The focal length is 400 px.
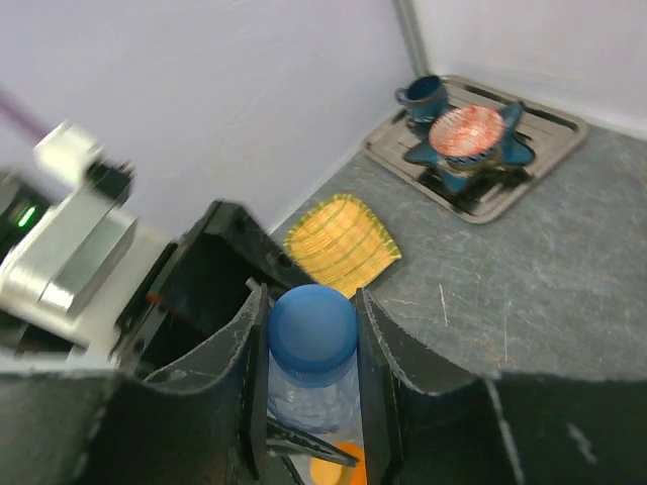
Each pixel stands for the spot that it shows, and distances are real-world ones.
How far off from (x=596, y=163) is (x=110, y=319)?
26.94 inches

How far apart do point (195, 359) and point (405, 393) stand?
5.9cm

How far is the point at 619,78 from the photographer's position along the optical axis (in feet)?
1.905

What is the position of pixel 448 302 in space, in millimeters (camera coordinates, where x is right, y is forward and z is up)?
(186, 579, -87)

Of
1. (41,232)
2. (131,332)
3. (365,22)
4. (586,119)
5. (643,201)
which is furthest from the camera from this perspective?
(365,22)

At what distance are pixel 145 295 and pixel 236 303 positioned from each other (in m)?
0.045

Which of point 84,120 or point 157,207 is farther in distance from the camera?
point 157,207

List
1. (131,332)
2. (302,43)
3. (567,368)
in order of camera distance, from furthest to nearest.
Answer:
(302,43)
(567,368)
(131,332)

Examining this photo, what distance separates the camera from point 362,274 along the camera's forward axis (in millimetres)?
645

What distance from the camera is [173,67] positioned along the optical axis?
2.068 ft

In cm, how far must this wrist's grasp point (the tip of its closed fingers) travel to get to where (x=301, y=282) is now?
7.1

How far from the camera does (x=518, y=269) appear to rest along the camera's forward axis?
1.840ft

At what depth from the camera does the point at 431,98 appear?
2.467 feet

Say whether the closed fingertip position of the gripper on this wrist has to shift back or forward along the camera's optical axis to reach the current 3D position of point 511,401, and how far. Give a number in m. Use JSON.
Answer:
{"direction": "back", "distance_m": 0.116}

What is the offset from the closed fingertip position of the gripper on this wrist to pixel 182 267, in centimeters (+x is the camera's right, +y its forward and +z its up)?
(-6.4, 3.7, 0.9)

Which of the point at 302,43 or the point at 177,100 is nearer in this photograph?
the point at 177,100

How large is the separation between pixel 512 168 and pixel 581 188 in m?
0.104

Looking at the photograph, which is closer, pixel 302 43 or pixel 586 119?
pixel 586 119

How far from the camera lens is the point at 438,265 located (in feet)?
2.033

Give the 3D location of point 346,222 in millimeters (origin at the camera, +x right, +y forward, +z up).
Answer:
(46, 732, 38)

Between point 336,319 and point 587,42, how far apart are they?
0.690m

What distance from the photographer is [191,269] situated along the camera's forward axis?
190 millimetres

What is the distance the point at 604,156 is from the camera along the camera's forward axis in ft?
1.964

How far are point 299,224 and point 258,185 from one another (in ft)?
0.483

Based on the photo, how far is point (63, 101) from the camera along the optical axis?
0.572 meters

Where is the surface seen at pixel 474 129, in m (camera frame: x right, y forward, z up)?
(0.264, 0.677, 0.196)

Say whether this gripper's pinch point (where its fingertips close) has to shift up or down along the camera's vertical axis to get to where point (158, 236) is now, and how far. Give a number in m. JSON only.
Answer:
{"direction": "up", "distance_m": 0.024}
